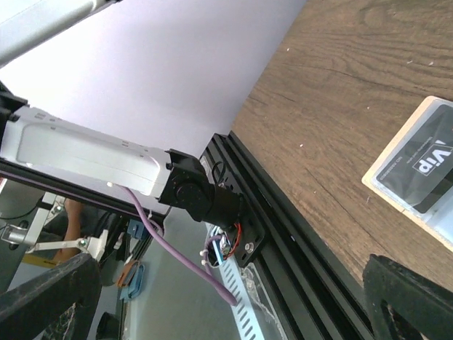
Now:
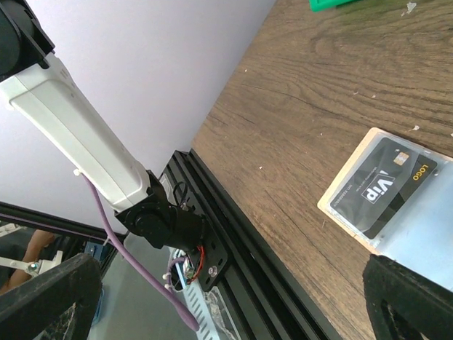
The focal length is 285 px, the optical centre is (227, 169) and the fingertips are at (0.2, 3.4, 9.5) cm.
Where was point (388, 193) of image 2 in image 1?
[445, 164]
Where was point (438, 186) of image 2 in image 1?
out of view
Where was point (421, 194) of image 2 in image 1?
out of view
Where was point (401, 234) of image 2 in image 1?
out of view
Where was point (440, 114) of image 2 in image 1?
out of view
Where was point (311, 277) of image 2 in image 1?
[352, 253]
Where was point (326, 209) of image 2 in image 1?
[371, 183]
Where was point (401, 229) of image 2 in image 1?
out of view
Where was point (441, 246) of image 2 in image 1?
out of view
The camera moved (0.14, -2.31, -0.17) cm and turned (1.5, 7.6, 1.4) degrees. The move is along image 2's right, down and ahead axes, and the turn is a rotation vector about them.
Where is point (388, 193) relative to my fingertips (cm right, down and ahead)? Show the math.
Same point in image 1: (445, 164)
Lens distortion: small
Without the rotation = (445, 164) rotated by (-1.5, -7.6, -1.4) degrees = (390, 167)
Disparity in y = 167 - 193 = -26 px
Pixels from centre = 167 - 169 = -2 px
Depth = (focal length * move down - pixels from centre * move ahead) / disparity = (285 * (-2.31) - (-2) * (-0.17)) / (-26) = (-658.35 - 0.34) / (-26) = -658.69 / (-26) = 25.3 cm
Right of the camera ~ 14.5 cm
Down from the camera ~ 2.2 cm
Offset = (right, down, depth) - fingertips = (14.5, 2.2, 25.3) - (0.2, 3.4, 9.5) = (14.3, -1.2, 15.8) cm
Is that point where the fingertips would close? no
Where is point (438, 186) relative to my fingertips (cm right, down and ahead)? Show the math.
Same point in image 1: out of view, so can't triangulate
Depth by eye ~ 22.8 cm
Right of the camera ~ 17.1 cm
Down from the camera ~ 1.4 cm
Offset = (right, down, depth) - fingertips = (17.1, 1.4, 22.8) - (0.2, 3.4, 9.5) = (16.9, -2.0, 13.3) cm
Is that point where the fingertips would close? no
